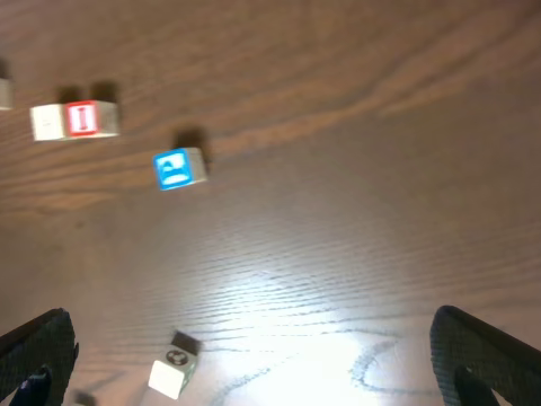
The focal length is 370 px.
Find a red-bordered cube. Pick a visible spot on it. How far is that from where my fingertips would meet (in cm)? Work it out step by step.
Where the fingertips would meet: at (246, 335), depth ~ 9.5 cm
Red-bordered cube: at (90, 114), depth ~ 31.5 cm
Ahead = object depth - fingertip depth = 31.5 - 9.5 = 22.0 cm
Right of the fingertips ~ -13.5 cm
Down from the fingertips ~ -11.0 cm
Total distance = sqrt(ahead**2 + right**2 + down**2) = sqrt(22.0**2 + (-13.5)**2 + (-11.0)**2) = 28.1 cm
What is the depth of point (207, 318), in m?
0.348
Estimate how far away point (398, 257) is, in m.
0.291
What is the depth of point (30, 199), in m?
0.386
